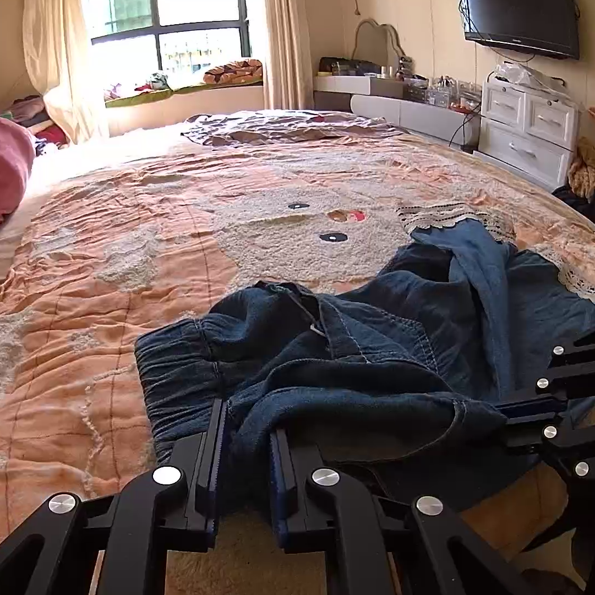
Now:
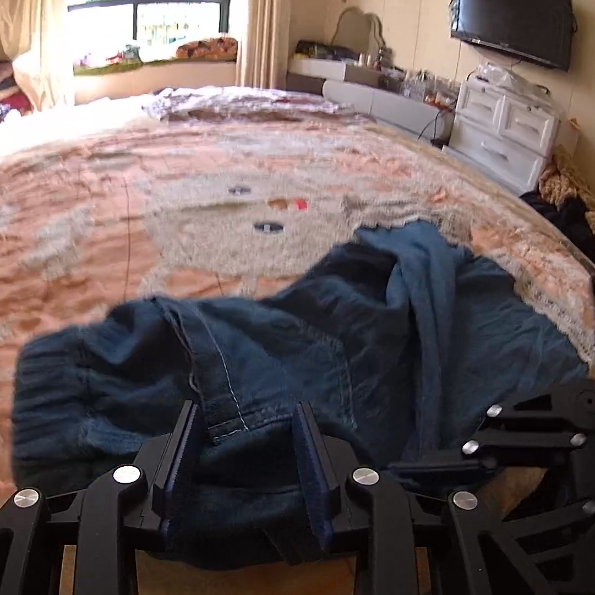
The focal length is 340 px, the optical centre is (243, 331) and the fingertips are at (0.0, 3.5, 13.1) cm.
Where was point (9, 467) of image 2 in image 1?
[111, 464]
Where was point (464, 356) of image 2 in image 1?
[524, 339]
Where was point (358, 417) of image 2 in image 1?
[447, 381]
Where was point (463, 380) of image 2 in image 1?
[527, 359]
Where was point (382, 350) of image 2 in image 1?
[456, 326]
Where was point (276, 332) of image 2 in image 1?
[365, 318]
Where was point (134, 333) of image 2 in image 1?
[246, 320]
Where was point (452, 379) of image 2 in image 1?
[518, 357]
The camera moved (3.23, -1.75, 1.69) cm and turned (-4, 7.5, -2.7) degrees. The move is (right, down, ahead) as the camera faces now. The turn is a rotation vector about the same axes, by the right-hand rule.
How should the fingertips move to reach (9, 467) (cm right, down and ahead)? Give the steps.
Match in image 1: (111, 464)
Lens distortion: too large to triangulate
Estimated depth ≈ 14.2 cm
Right of the camera ≈ -12.8 cm
Down from the camera ≈ 7.4 cm
From the fingertips = (right, down, depth) - fingertips = (-12.8, 7.4, 14.2) - (0.0, 3.5, 13.1) = (-12.8, 3.9, 1.1) cm
Would closing now pinch that exact spot? no
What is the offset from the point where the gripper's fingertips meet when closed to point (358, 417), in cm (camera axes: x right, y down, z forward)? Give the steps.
Match in image 1: (447, 381)
Lens distortion: too large to triangulate
Estimated depth ≈ 16.8 cm
Right of the camera ≈ 6.0 cm
Down from the camera ≈ 4.6 cm
From the fingertips = (right, down, depth) - fingertips = (6.0, 4.6, 16.8) - (0.0, 3.5, 13.1) = (6.0, 1.1, 3.7) cm
Would closing now pinch that exact spot? no
